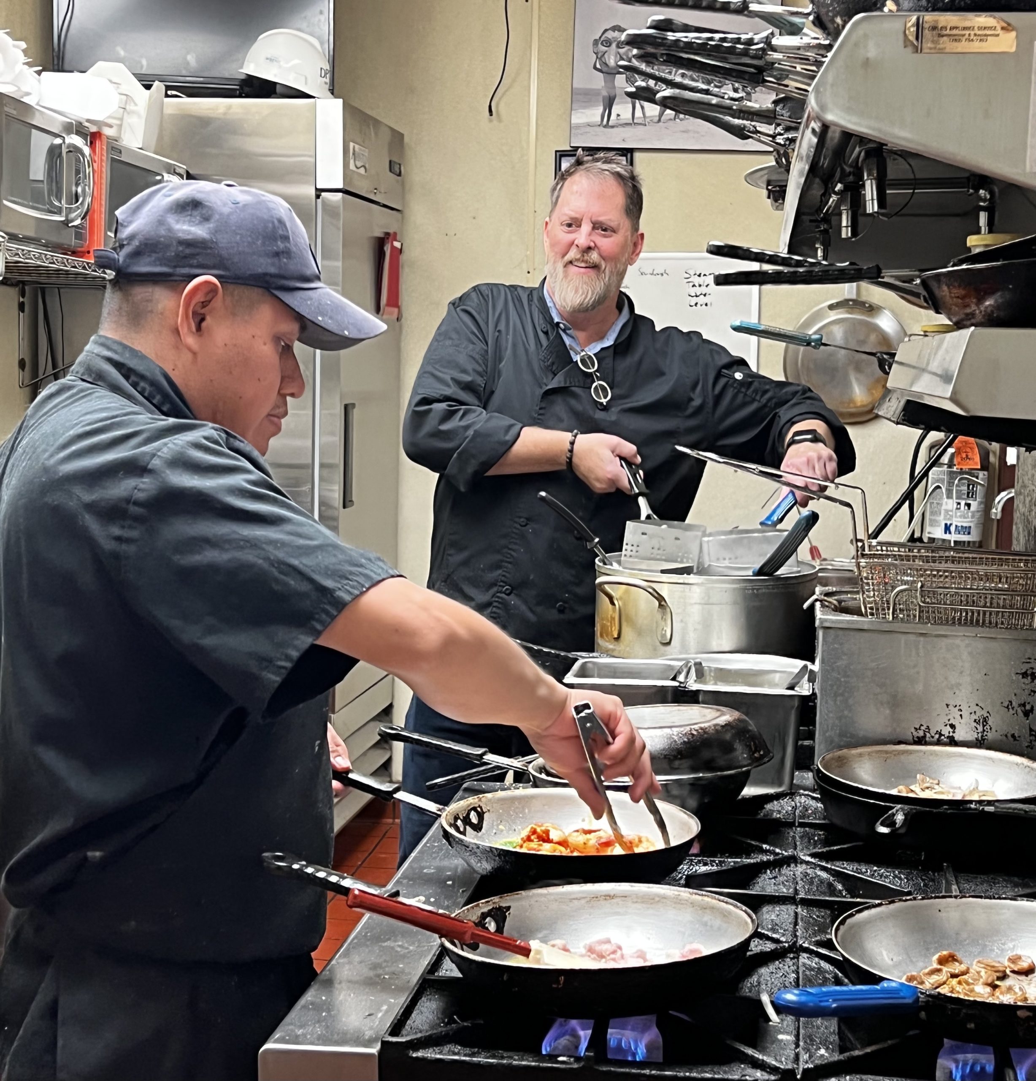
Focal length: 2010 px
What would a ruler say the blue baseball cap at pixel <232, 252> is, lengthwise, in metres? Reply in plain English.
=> around 0.30 m
